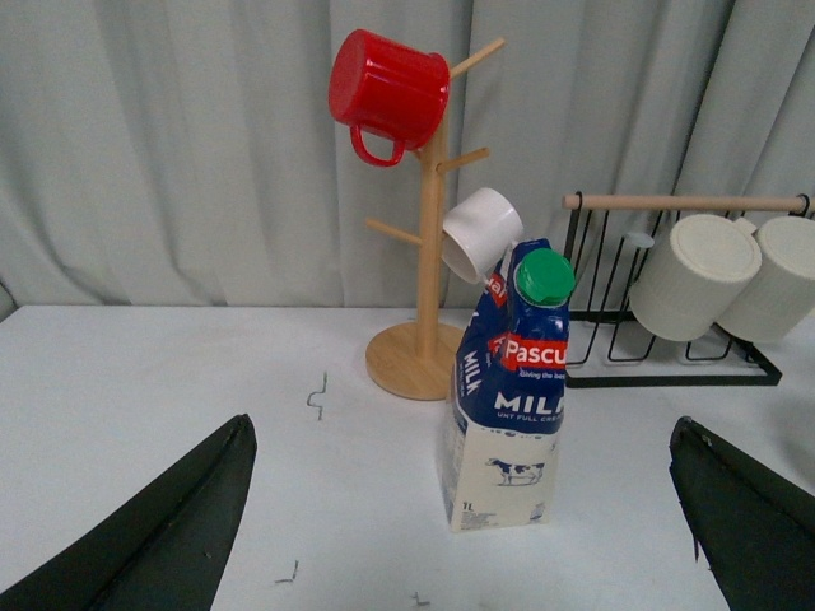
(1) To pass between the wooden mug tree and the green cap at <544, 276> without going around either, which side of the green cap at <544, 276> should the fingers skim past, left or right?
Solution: left
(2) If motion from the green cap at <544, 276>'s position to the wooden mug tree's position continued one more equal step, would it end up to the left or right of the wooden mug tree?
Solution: left
